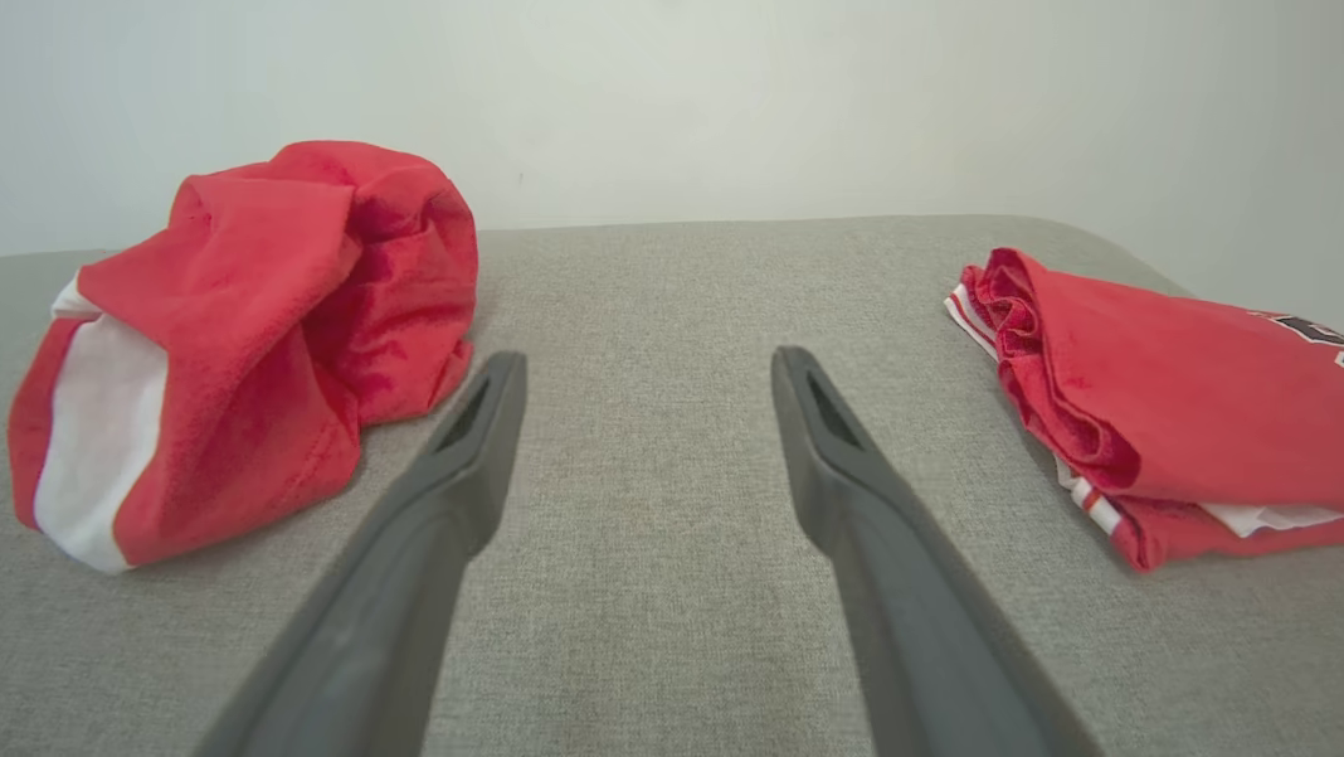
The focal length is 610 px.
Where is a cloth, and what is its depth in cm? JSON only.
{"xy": [258, 333], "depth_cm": 20.4}
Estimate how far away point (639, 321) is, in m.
0.336
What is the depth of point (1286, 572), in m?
0.204
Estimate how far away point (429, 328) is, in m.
0.281
